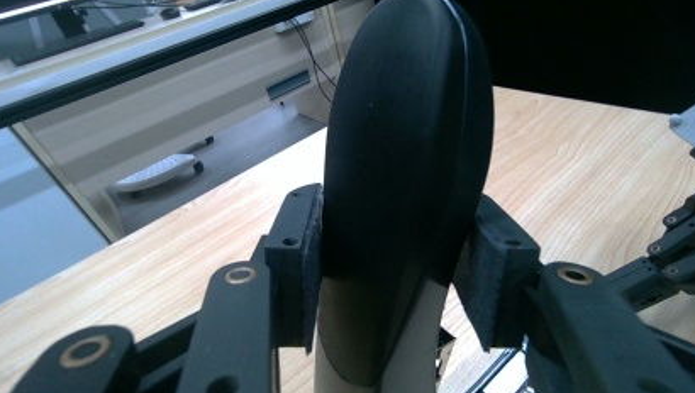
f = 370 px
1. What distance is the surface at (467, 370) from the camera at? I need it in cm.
25.9 centimeters
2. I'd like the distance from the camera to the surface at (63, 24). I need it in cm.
146.8 centimeters
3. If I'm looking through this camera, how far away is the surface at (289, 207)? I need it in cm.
9.2 centimeters
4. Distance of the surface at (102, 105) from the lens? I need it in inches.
47.8 inches
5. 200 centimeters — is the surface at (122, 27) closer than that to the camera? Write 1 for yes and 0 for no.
1
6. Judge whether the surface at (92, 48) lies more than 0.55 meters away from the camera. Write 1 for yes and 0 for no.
1
